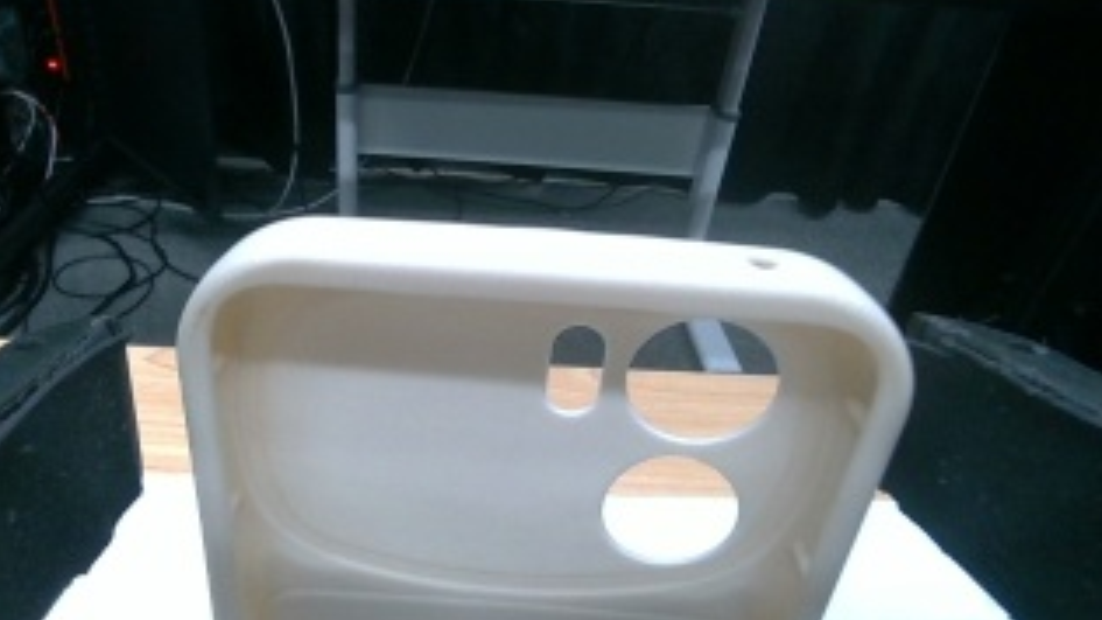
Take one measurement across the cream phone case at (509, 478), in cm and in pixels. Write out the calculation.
Real size ≈ 6.9 cm
Opposite edges: (194, 478), (879, 478)
Size in pixels = 879 − 194 = 685 px
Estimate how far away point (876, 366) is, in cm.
7.0
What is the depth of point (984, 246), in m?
1.072
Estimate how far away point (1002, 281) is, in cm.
109.9
